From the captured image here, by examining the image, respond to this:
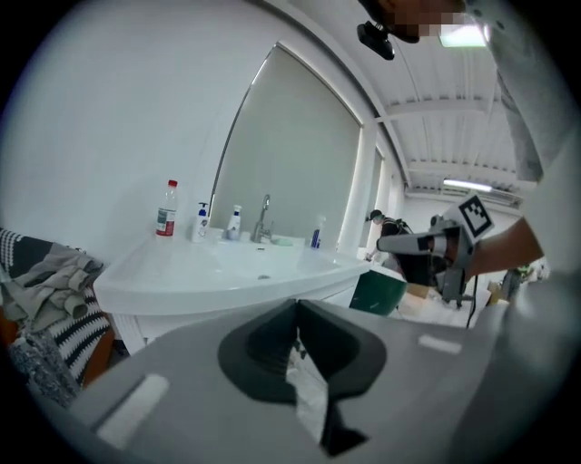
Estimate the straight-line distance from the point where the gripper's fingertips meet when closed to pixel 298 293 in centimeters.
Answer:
25.9

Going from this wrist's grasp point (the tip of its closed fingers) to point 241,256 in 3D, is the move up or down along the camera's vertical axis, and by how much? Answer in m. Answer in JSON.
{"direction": "down", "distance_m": 0.042}

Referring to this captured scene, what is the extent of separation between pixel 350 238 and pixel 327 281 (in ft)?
4.596

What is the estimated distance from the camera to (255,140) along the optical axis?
0.826 metres

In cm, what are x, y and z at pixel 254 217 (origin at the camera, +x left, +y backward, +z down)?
(27.3, -96.1, -10.5)

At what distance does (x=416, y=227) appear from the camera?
3.106m

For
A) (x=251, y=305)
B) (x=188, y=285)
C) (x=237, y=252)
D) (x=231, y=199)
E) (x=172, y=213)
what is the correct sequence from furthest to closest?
(x=231, y=199)
(x=237, y=252)
(x=172, y=213)
(x=251, y=305)
(x=188, y=285)

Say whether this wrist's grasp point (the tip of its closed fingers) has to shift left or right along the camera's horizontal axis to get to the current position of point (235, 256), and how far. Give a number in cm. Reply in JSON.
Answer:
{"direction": "left", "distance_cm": 22.1}

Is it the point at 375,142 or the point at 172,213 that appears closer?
the point at 172,213

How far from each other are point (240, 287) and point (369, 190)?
77.55 inches

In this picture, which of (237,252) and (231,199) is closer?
(237,252)

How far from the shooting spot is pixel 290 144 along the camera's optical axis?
0.999 meters

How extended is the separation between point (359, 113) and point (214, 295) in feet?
7.538

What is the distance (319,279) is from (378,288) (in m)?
1.100

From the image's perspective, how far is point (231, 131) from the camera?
0.714 m

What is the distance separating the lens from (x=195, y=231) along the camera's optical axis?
19.62 inches

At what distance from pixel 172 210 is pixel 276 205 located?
73.7cm

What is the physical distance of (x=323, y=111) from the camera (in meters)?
1.113

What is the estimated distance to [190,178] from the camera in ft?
1.701

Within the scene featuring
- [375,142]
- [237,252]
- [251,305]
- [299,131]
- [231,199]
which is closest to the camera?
[251,305]

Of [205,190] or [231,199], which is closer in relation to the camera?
[205,190]

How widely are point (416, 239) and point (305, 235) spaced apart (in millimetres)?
1157

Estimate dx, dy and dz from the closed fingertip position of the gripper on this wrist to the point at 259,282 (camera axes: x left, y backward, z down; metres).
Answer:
(0.077, -0.161, 0.053)

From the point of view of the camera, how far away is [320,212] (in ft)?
4.548

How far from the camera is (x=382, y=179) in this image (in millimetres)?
2303

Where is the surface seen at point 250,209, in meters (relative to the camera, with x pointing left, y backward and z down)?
(0.297, -0.927, -0.153)

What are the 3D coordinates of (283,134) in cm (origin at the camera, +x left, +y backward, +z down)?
(6.9, -93.8, -76.2)
